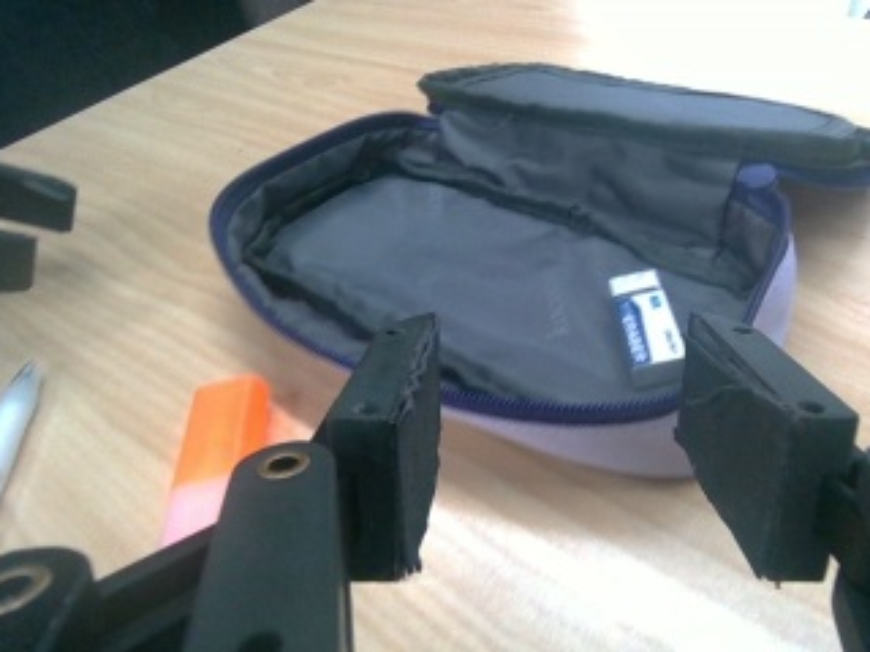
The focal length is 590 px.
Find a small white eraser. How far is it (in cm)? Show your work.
Position in the image: (651, 335)
Edges: (623, 333), (676, 321)
Size in pixels = sqrt((676 - 623)**2 + (333 - 321)**2) = 54 px
Physical size ~ 1.7 cm
Depth = focal length * physical size / size in pixels = 590 * 1.7 / 54 = 18.6 cm
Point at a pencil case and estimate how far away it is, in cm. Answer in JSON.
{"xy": [572, 180], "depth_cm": 26.1}
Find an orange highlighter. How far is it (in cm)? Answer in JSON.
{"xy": [227, 425], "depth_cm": 19.0}
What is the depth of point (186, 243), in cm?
29.5
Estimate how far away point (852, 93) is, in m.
0.314
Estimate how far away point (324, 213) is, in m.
0.274
